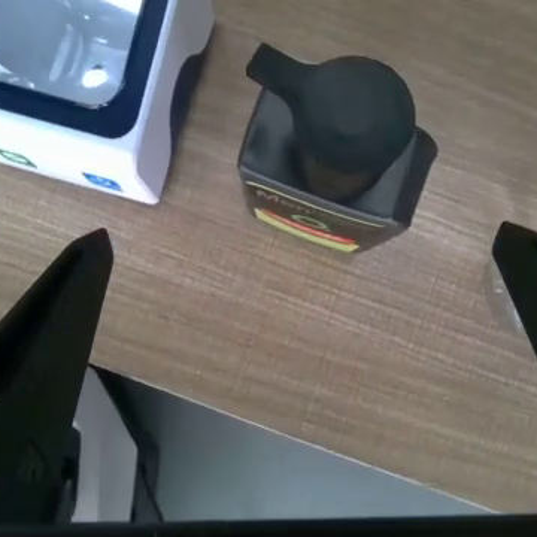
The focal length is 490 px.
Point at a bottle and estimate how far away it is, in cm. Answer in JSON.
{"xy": [339, 151], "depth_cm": 12.6}
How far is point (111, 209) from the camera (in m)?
0.259
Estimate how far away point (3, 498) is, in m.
0.061
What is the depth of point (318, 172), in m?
0.136
